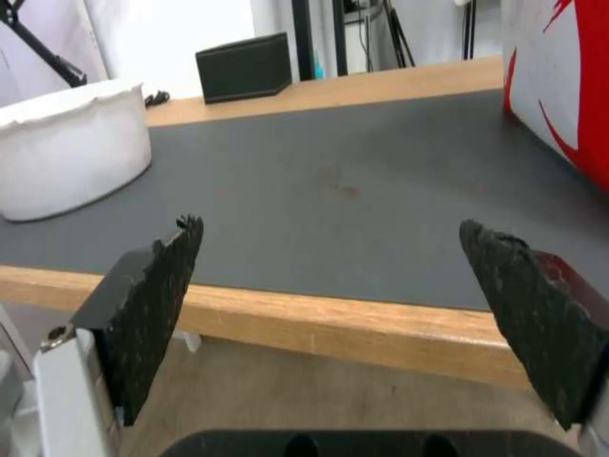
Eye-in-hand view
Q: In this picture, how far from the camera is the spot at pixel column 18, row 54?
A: About 102.2cm
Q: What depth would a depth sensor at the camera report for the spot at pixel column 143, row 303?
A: About 8.7cm
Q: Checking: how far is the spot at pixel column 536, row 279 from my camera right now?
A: About 8.7cm
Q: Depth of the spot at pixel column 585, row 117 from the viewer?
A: About 22.0cm
